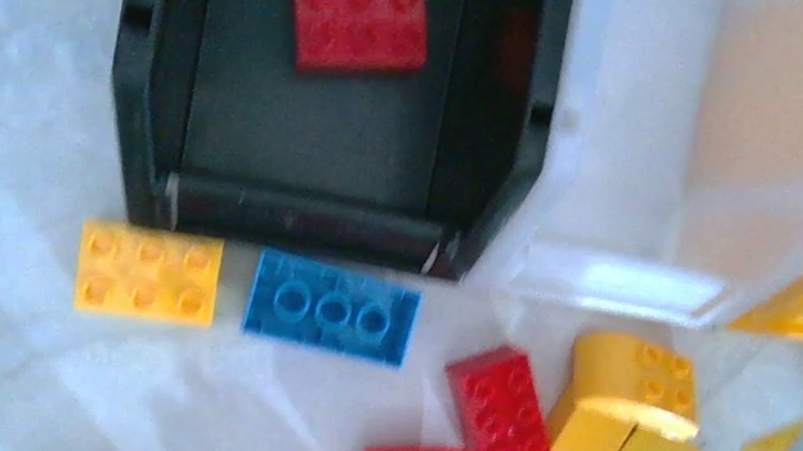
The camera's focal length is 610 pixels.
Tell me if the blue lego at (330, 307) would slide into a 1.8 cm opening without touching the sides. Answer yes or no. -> No.
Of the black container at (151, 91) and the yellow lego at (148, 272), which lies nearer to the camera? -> black container
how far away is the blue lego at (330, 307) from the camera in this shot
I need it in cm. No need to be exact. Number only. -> 23
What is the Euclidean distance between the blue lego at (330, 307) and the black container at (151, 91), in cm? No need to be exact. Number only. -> 10
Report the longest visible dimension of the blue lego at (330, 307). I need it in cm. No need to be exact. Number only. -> 6
